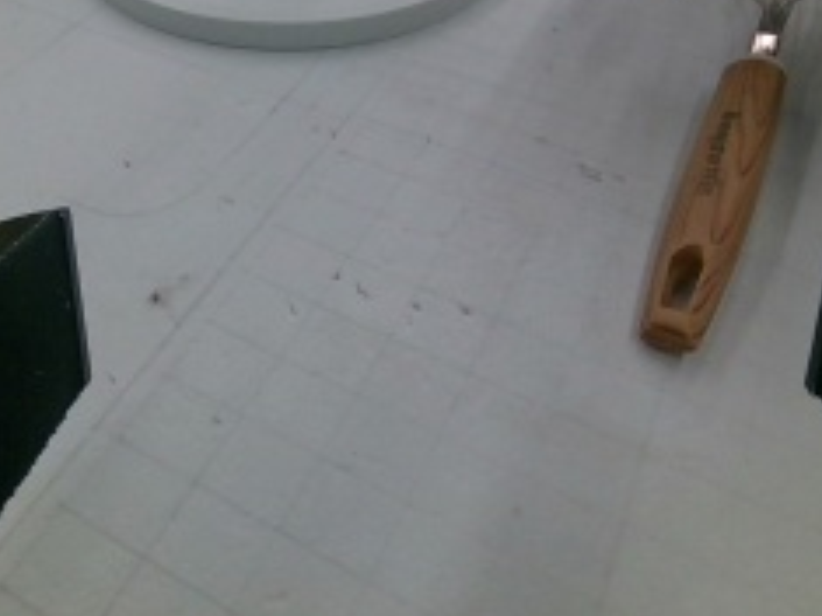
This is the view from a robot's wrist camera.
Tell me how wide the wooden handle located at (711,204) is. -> 2 cm
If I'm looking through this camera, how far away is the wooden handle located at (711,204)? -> 23 cm
